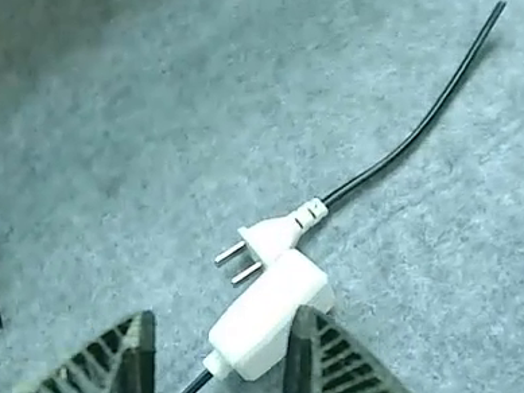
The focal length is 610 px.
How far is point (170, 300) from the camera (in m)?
0.266
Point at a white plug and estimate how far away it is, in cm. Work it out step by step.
Pixel: (248, 338)
Edge pixels: (214, 375), (318, 268)
Apparent span = √((318 − 214)² + (375 − 268)²) = 149 px
True span ≈ 5.7 cm
Depth = focal length × true span ÷ apparent span = 610 × 5.7 ÷ 149 = 23.3 cm
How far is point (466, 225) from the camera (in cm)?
24.7
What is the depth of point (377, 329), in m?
0.238
